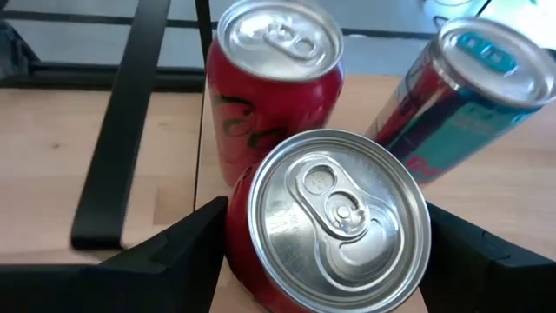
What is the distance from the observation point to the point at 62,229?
0.738 ft

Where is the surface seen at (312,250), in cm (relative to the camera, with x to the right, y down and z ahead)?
(0.8, 2.4, 7.3)

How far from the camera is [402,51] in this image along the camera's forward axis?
5.818ft

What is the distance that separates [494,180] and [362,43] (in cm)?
170.5

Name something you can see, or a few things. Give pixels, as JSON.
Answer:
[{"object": "shelf", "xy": [113, 156]}]

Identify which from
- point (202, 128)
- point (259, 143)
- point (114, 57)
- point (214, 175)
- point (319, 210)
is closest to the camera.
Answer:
point (319, 210)

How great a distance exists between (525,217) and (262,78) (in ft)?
0.878

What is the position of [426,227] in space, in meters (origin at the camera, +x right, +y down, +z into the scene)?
(0.041, 0.019, 0.079)

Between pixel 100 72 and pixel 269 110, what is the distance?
264 millimetres

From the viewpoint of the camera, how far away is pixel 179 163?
0.872 feet

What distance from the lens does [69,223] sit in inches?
8.98

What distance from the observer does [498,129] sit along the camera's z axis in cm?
11.8

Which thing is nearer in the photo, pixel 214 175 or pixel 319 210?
pixel 319 210

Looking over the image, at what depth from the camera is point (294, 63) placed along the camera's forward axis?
110 millimetres

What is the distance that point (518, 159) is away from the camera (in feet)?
0.888

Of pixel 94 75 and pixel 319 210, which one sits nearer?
pixel 319 210

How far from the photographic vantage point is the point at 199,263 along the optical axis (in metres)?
0.079

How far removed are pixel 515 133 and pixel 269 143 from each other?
0.293 m
